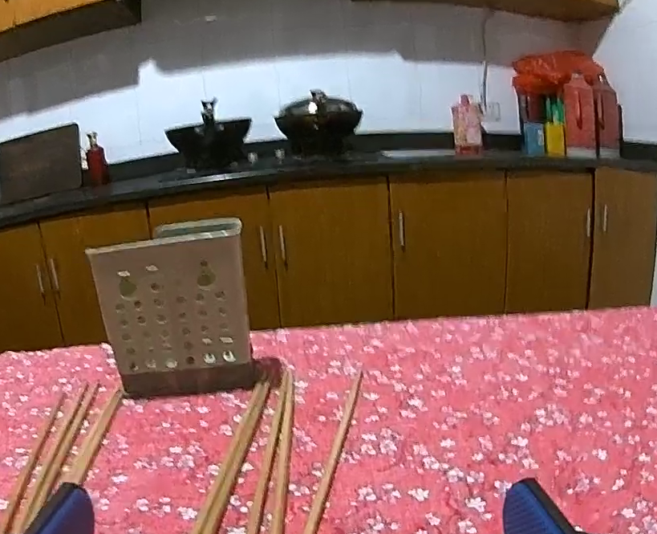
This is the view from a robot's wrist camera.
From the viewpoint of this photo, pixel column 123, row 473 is 311 mm away.
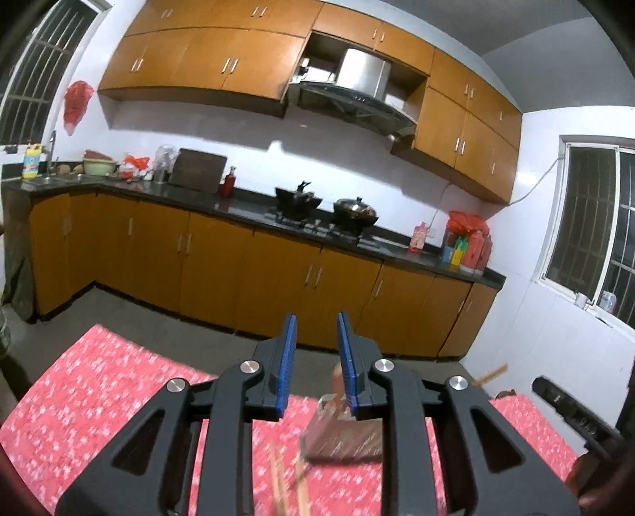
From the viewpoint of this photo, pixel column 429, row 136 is 1437 mm away.
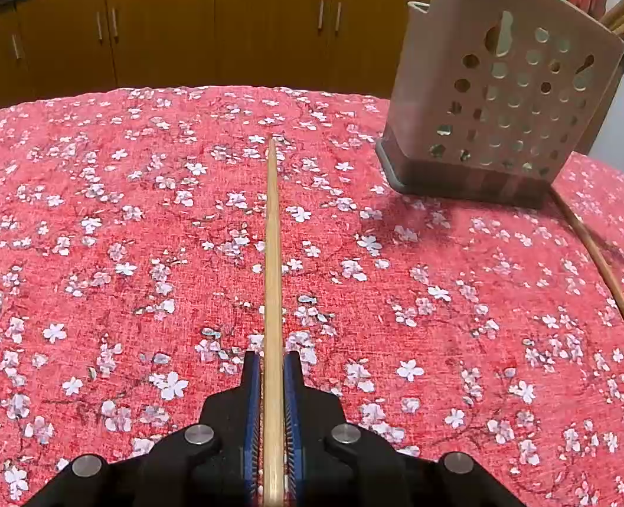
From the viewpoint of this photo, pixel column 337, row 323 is 147 mm away.
